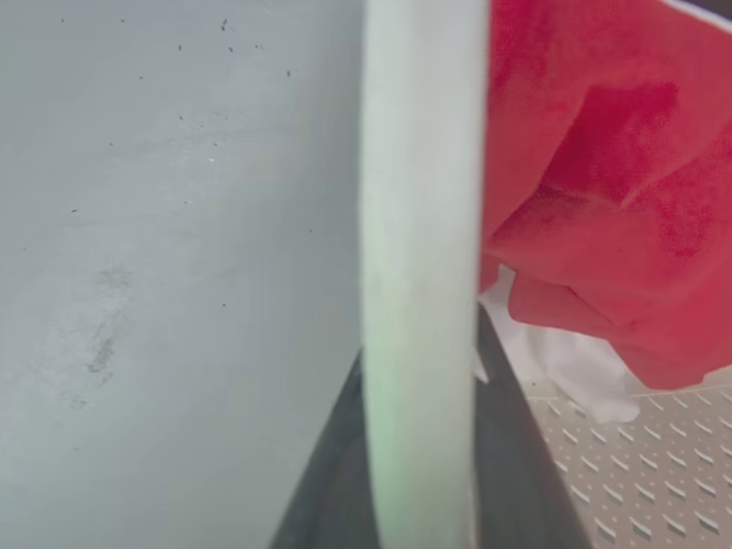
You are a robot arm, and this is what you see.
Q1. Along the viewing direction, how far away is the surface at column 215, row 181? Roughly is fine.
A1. Around 28 centimetres.

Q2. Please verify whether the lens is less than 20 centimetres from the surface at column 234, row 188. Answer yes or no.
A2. No

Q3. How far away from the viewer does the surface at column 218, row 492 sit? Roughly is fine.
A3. 32 centimetres from the camera.

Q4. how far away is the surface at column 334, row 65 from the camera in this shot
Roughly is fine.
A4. 27 centimetres or so.

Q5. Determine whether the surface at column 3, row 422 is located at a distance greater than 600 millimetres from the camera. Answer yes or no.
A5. No

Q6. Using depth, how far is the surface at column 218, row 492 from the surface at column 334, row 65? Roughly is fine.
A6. The distance is about 24 centimetres.

